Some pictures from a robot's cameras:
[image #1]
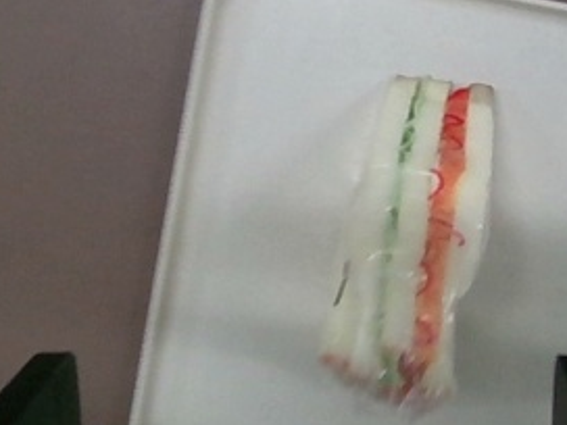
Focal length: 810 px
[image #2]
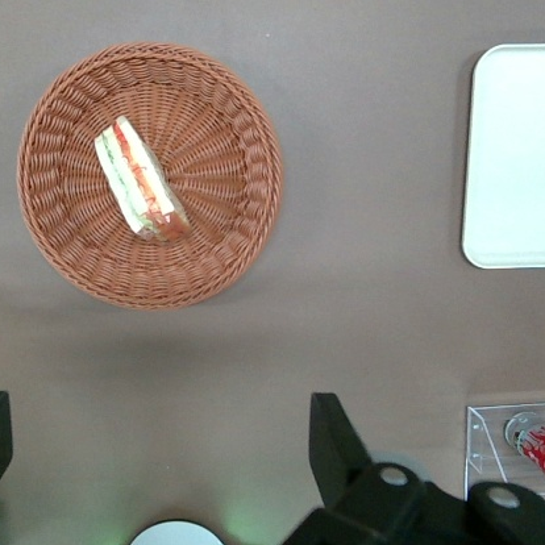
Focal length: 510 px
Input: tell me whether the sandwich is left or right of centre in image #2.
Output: left
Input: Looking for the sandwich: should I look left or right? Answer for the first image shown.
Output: right
